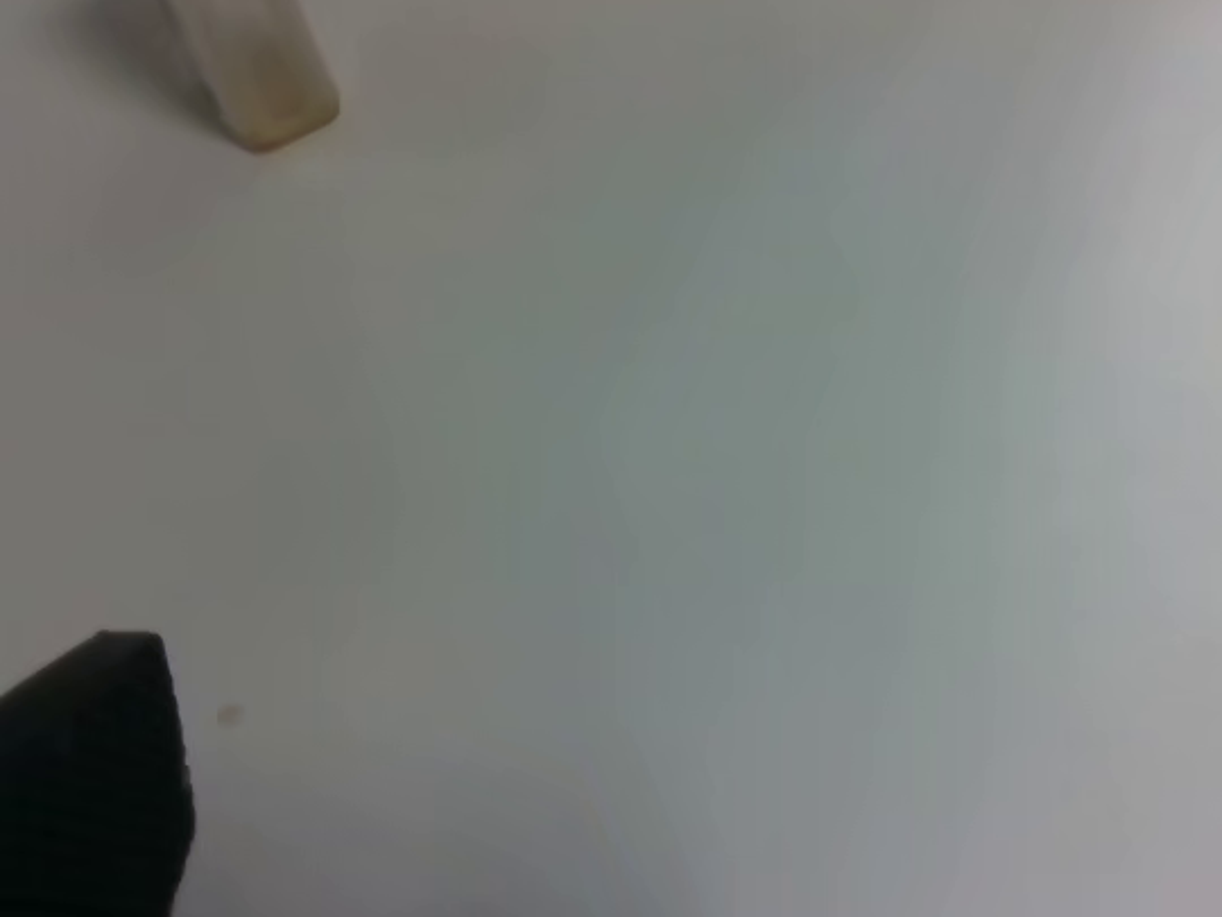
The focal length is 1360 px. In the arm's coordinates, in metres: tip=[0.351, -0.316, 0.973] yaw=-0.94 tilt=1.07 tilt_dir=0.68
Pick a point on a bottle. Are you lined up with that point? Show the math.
Bottle: pixel (222, 7)
Where the gripper would land if lowered vertically: below the image
Error right in the image ~ -0.183 m
Error up in the image ~ 0.346 m
Image right, in the arm's axes = (cos(yaw), sin(yaw)) = (cos(-0.94), sin(-0.94)) = (0.590, -0.808)
Image up, in the arm's axes = (-sin(yaw), cos(yaw)) = (0.808, 0.590)
Move = error right * image right + error up * image up = -0.183 * (0.590, -0.808) + 0.346 * (0.808, 0.590) = (0.172, 0.352) m
Target = tip + move = (0.351, -0.316) + (0.172, 0.352) = (0.523, 0.036) m
Length of the move = sqrt(0.172**2 + 0.352**2) = 0.392 m
Lined up (within 0.02 m)? 0.392 >= 0.02, so no
